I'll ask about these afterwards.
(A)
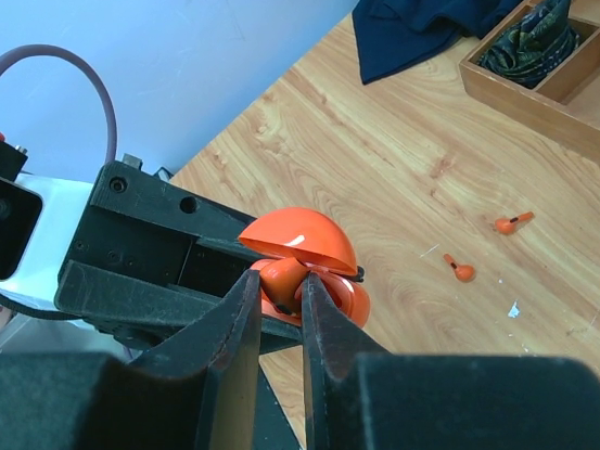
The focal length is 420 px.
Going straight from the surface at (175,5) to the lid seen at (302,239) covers 532 mm.
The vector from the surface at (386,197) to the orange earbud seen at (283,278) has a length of 347 mm.
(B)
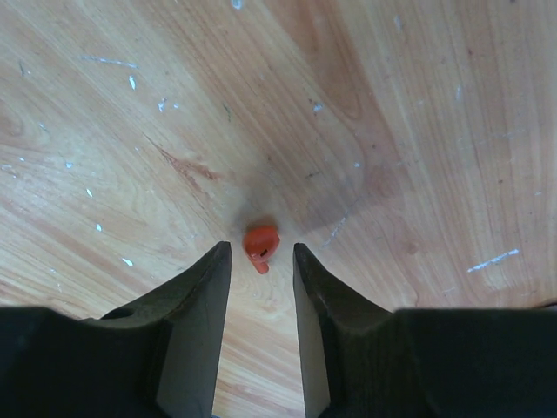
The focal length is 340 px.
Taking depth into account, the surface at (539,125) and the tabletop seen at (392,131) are 52 mm apart.
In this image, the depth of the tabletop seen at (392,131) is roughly 119 mm.
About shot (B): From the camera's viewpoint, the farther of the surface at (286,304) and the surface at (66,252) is the surface at (286,304).
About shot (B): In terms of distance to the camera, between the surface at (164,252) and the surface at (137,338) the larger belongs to the surface at (164,252).
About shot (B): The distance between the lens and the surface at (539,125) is 119 mm.
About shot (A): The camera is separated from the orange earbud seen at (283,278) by 135 mm.
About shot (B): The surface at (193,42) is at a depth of 96 mm.
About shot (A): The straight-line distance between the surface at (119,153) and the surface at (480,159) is 505 mm.
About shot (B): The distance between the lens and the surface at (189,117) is 113 mm.
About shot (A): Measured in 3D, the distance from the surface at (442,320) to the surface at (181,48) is 492 mm.
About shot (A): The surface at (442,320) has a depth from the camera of 378 mm.
